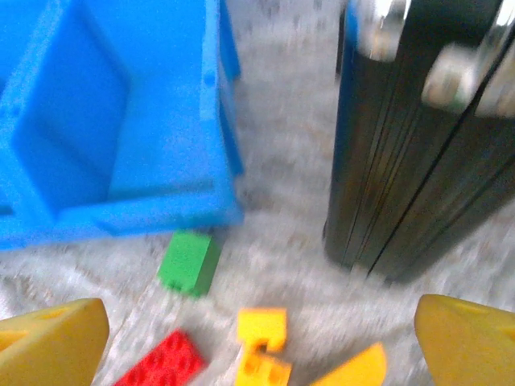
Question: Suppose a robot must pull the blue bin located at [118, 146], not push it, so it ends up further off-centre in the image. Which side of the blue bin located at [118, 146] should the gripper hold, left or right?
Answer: left

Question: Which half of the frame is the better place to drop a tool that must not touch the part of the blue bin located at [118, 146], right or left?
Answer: right

